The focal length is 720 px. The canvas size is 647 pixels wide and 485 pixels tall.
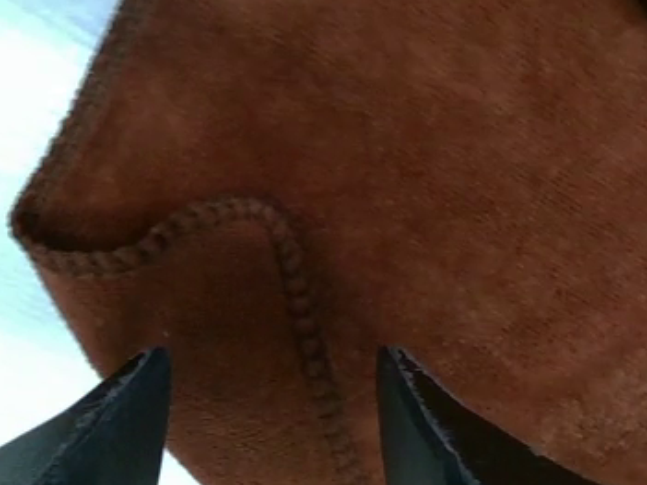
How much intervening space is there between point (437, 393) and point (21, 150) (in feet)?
0.32

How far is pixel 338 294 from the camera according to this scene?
6.21 inches

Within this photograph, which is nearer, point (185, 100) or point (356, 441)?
point (185, 100)

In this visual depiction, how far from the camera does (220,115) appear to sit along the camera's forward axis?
14.4cm

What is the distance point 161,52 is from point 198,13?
0.41 inches

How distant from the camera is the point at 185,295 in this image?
0.510 feet

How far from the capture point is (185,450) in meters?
0.17

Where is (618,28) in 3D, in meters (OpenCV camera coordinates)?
(0.057, -0.041, 0.139)

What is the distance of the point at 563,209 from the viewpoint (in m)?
0.15

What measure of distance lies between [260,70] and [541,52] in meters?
0.06

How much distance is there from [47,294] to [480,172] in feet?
0.32

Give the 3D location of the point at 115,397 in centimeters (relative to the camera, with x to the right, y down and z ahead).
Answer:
(-3.3, 2.4, 11.3)

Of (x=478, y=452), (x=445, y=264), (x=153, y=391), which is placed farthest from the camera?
(x=445, y=264)

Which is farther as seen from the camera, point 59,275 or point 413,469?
point 59,275

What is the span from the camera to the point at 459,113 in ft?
0.47

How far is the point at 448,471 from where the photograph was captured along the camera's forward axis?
86 millimetres

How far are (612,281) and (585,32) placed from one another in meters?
0.05

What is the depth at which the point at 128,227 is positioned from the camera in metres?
0.15

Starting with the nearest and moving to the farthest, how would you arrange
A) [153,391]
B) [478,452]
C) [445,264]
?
[478,452], [153,391], [445,264]

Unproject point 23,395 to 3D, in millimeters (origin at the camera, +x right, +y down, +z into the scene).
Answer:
(-70, 36, 167)

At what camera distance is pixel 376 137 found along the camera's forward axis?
146mm

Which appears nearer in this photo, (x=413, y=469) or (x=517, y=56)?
(x=413, y=469)

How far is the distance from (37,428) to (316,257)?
0.07m
